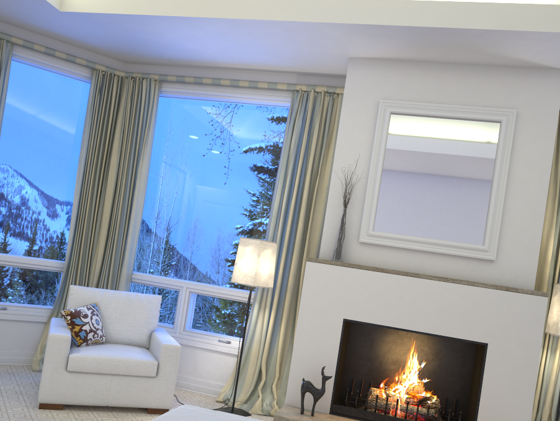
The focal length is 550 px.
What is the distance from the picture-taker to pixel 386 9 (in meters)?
3.24

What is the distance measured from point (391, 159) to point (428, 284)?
33.1 inches

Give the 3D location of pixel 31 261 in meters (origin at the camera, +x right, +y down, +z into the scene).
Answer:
(-1.90, 0.39, 4.19)

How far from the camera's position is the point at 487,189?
344cm

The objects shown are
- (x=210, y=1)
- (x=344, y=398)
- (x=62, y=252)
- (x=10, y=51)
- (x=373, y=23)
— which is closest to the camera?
(x=373, y=23)

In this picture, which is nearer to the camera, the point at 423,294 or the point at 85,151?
the point at 423,294

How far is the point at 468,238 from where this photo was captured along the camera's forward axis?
343 centimetres

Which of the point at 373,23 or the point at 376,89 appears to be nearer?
the point at 373,23

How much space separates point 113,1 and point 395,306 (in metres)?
2.66

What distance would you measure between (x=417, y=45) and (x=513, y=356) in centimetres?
195

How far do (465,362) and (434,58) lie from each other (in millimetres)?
2018

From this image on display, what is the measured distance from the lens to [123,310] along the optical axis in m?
3.75

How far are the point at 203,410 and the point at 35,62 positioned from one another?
3358 mm

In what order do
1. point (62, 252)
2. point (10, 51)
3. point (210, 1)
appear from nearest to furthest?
1. point (210, 1)
2. point (10, 51)
3. point (62, 252)

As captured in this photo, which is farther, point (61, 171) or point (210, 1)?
point (61, 171)

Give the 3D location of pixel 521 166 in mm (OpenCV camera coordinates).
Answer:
(1488, -271, 3427)

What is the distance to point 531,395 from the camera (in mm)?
3145

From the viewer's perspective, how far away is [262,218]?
425 centimetres

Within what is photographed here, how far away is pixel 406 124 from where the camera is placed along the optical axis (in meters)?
3.61

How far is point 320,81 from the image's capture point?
13.8 ft

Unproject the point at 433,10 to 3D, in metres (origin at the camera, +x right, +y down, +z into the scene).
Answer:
(0.86, -1.12, 3.18)

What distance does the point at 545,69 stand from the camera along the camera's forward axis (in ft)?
11.4

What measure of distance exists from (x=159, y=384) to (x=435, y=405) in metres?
1.79
